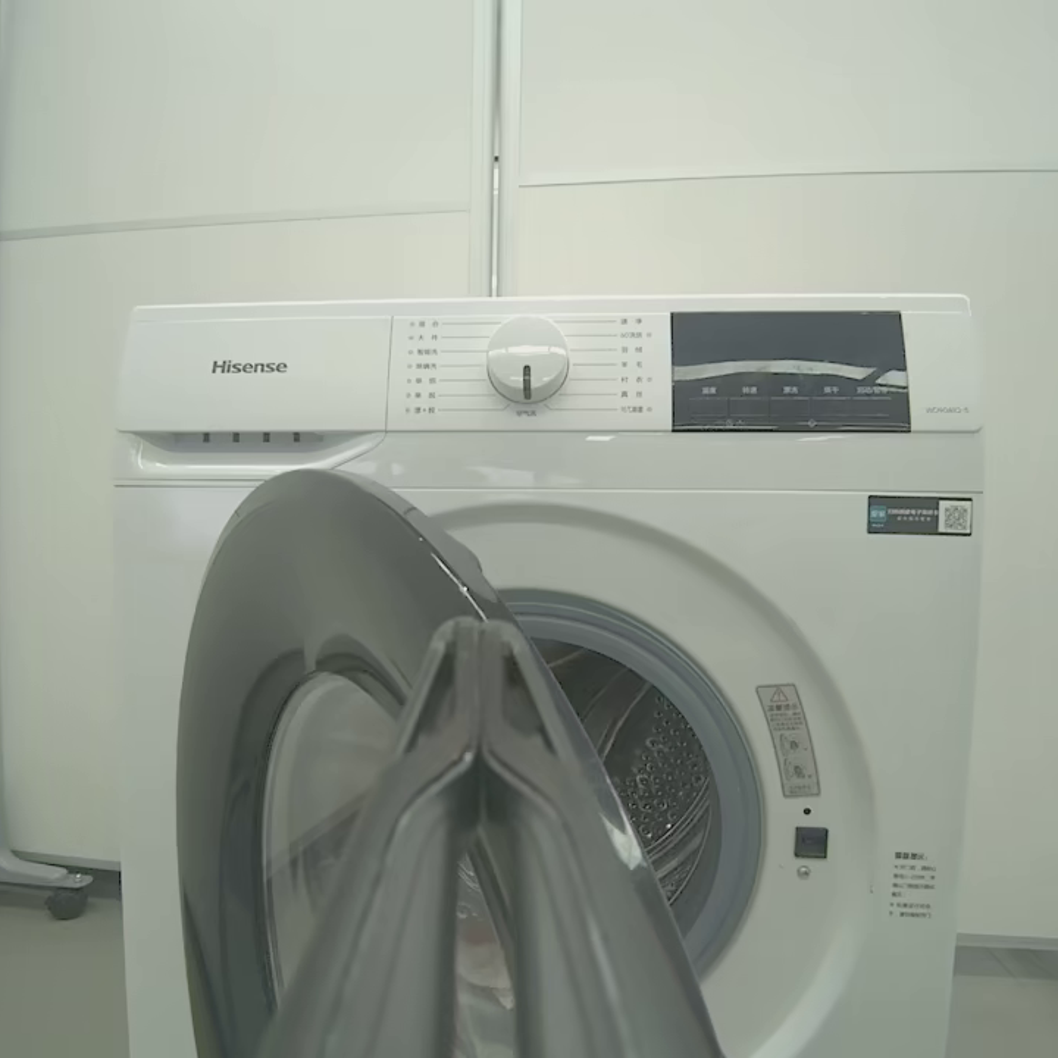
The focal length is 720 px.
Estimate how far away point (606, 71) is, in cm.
99.1
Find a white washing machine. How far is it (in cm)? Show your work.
Position in the image: (691, 460)
Endpoints: (122, 676), (973, 676)
Size in pixels = 973 − 122 = 851 px
Physical size ≈ 53.1 cm
Depth = focal length × physical size / size in pixels = 720 × 53.1 / 851 = 44.9 cm
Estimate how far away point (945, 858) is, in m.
0.428
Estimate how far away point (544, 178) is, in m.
1.007
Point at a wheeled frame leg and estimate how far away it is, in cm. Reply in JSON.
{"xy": [5, 869], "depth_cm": 113.7}
